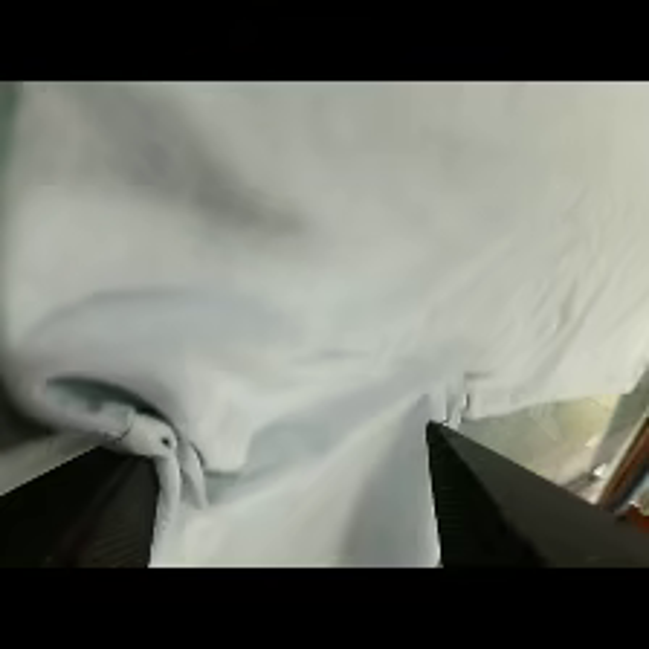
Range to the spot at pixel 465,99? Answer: about 19 cm
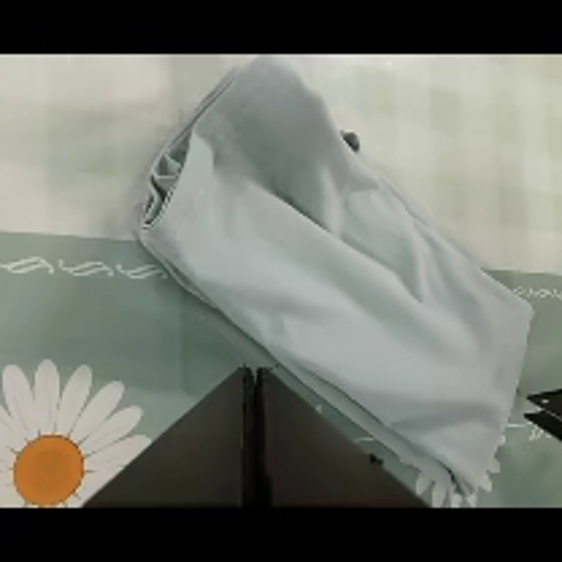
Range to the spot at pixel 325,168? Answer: about 49 cm
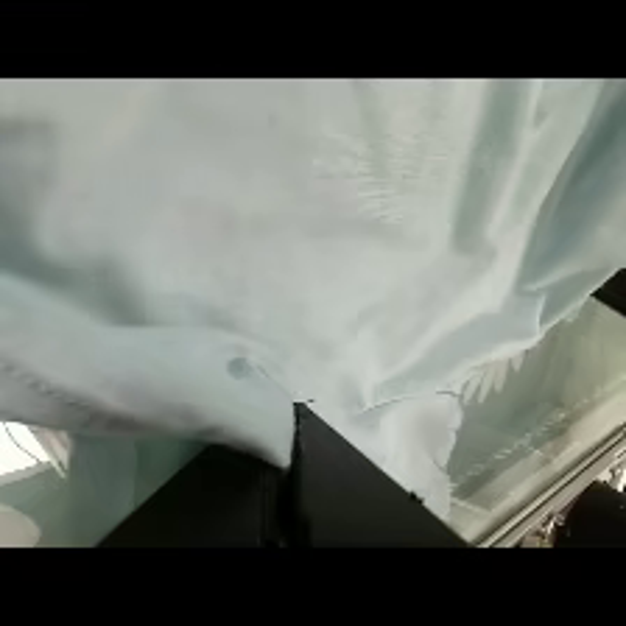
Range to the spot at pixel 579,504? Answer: about 58 cm
